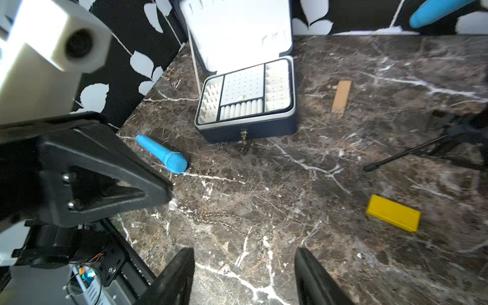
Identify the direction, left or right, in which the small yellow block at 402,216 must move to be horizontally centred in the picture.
left

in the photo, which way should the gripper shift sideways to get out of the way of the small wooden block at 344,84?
left

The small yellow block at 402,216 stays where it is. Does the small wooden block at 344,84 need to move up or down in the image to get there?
down

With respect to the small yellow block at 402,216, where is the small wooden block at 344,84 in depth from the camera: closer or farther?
farther

